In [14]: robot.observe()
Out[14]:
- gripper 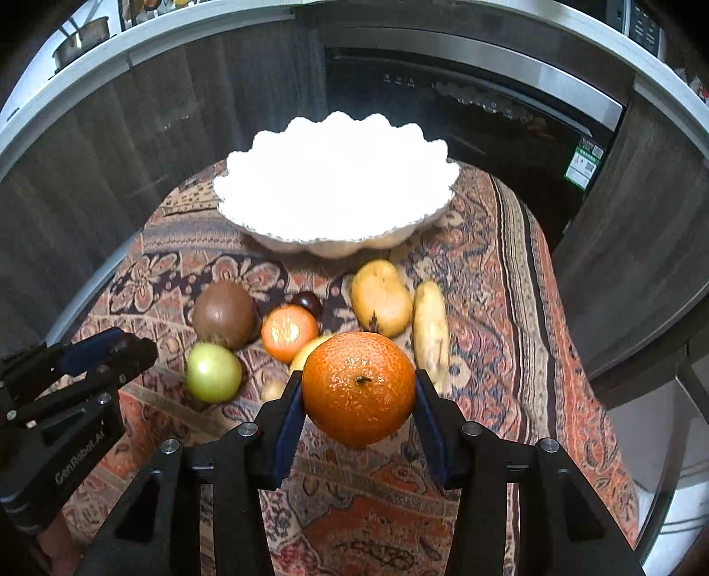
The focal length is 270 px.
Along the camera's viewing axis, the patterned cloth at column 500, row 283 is 26.0 centimetres out.
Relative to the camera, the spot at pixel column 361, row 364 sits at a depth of 9.4 centimetres.
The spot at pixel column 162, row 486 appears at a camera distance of 4.4 centimetres.
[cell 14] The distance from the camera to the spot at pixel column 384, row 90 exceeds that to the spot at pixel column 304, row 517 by 27.1 centimetres.
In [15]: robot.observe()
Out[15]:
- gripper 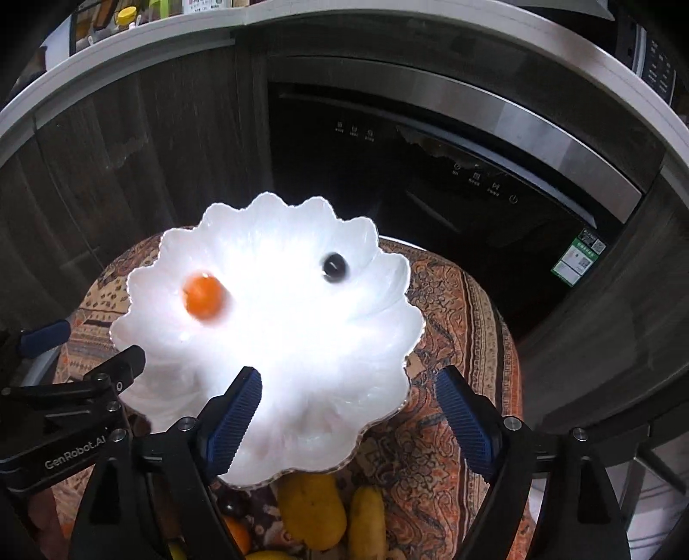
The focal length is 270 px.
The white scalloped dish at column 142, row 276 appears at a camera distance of 21.2 centimetres.
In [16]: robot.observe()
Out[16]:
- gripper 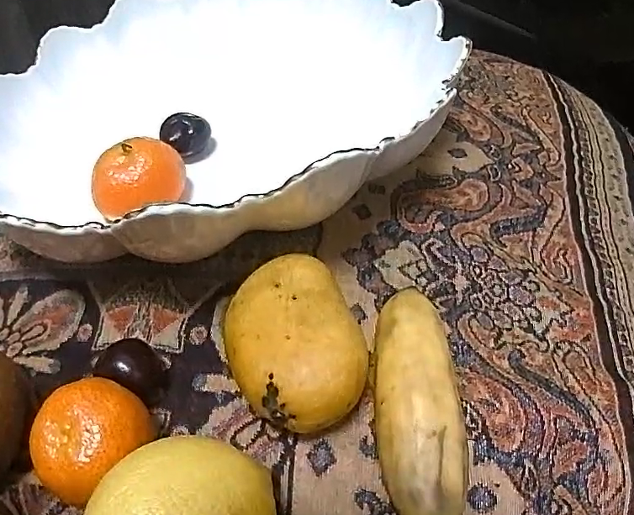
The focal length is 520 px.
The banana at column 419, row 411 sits 15.6 centimetres from the camera.
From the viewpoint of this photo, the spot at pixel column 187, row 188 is 26.8 centimetres away.
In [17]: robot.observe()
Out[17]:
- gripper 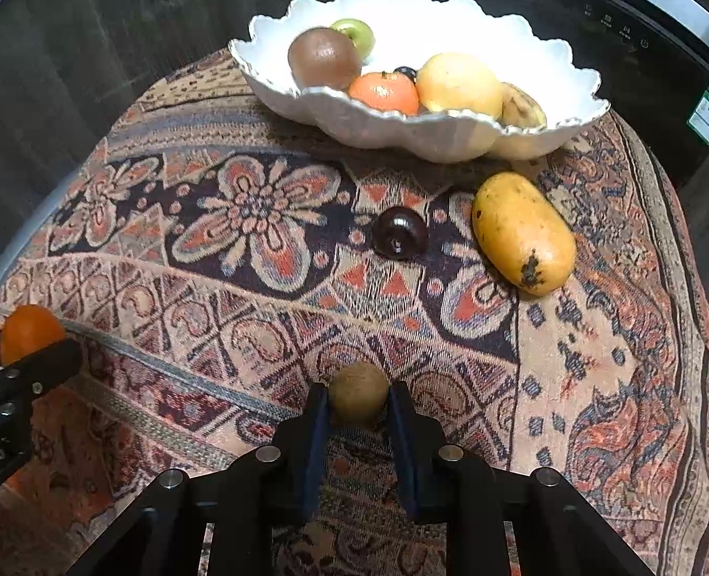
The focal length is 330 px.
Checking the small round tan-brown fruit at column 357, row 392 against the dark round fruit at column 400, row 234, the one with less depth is the small round tan-brown fruit.
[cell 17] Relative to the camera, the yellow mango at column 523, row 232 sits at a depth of 13.2 centimetres.
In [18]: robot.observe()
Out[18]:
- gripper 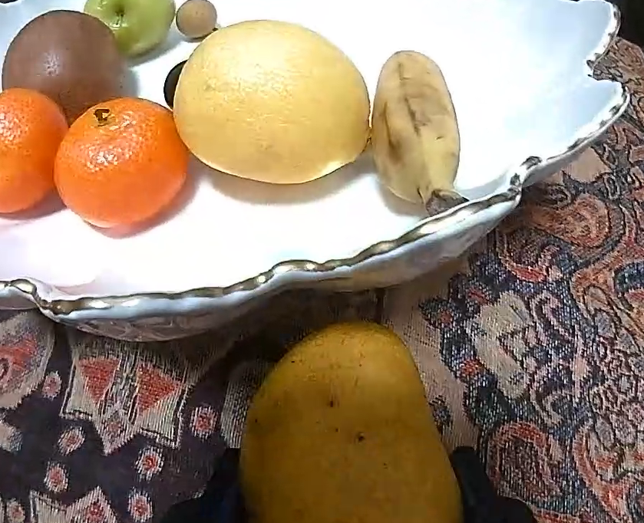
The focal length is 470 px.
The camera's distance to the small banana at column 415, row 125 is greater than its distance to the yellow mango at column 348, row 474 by 3.7 centimetres.
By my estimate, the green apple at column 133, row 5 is 19.2 centimetres from the camera.
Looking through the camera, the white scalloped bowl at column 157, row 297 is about 7.2 centimetres away.
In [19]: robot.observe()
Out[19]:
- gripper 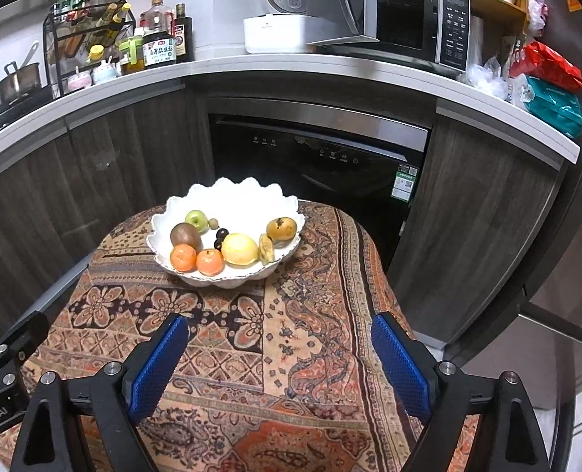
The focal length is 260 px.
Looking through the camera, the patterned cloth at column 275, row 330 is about 34.6 centimetres away.
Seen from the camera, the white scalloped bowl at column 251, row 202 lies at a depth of 53.4 centimetres.
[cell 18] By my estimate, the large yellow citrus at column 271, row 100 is 12.7 centimetres from the camera.
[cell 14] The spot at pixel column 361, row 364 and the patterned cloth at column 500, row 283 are 22.6 centimetres apart.
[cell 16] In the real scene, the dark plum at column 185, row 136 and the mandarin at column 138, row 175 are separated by 4.8 centimetres, point to point.
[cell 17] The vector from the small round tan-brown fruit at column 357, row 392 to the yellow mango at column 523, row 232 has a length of 10.0 centimetres.
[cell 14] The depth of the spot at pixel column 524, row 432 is 17.0 centimetres.
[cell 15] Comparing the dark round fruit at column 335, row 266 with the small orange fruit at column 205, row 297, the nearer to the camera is the small orange fruit.
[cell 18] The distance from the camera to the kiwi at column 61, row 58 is 15.7 centimetres.
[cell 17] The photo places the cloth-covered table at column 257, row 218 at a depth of 17.6 centimetres.
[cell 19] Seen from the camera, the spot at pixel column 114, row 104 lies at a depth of 43.0 centimetres.
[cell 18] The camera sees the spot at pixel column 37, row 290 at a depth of 8.5 centimetres.
